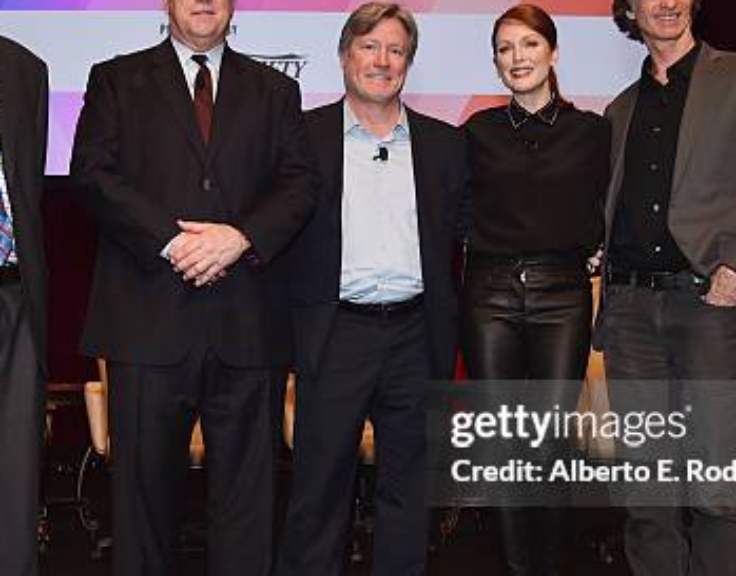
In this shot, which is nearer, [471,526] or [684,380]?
[684,380]

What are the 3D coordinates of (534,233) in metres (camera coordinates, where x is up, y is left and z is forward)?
(0.13, -0.40, 2.83)

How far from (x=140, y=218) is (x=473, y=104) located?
2884 mm

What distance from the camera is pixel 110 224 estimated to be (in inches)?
101

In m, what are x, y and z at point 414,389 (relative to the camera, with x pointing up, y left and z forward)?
(-0.25, -0.11, 2.87)

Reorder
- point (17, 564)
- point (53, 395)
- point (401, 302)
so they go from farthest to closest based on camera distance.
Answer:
point (53, 395) > point (401, 302) > point (17, 564)

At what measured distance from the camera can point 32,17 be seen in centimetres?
502

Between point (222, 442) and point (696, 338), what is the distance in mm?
1143

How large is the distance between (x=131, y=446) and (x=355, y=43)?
1.12m

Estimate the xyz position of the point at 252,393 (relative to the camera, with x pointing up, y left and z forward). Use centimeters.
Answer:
(-25, 27, 267)

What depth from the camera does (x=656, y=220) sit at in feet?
9.29

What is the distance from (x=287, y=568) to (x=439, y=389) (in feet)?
1.93

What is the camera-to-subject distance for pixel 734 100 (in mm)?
2822

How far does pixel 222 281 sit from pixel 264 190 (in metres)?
0.26

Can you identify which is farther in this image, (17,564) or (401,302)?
(401,302)

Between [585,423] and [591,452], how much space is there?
153mm

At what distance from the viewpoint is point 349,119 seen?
2946 mm

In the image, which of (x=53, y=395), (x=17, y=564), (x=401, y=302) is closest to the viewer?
(x=17, y=564)

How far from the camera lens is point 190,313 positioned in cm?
261

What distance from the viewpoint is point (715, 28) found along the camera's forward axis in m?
6.23

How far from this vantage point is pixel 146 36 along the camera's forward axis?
16.6ft

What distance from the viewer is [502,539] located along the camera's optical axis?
2872 mm

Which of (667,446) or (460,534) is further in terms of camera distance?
(460,534)
